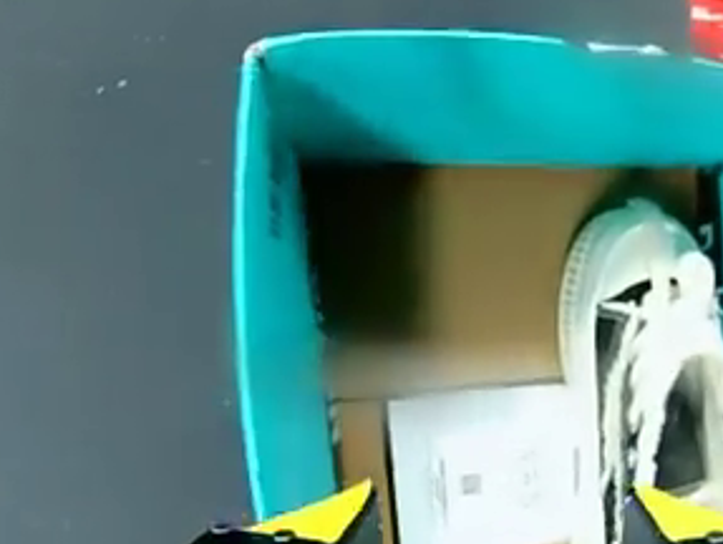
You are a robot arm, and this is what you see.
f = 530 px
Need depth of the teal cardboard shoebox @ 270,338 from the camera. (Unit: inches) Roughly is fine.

The teal cardboard shoebox @ 270,338 sits about 7 in away.

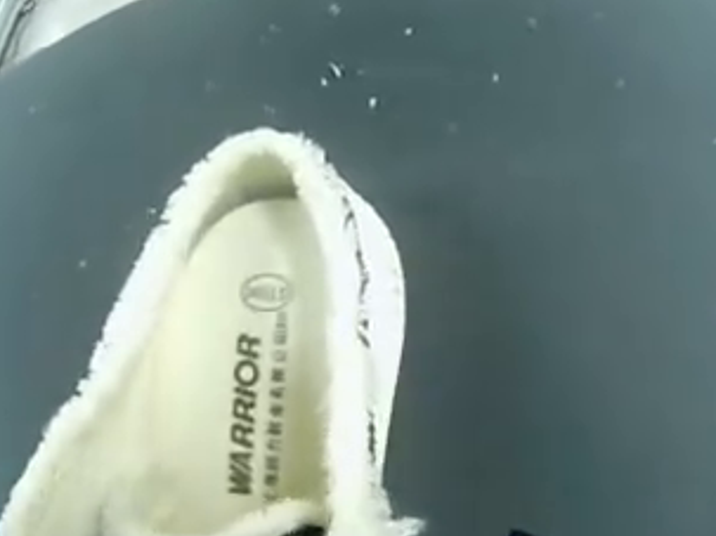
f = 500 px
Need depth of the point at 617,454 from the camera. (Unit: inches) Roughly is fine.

The point at 617,454 sits about 6 in away.

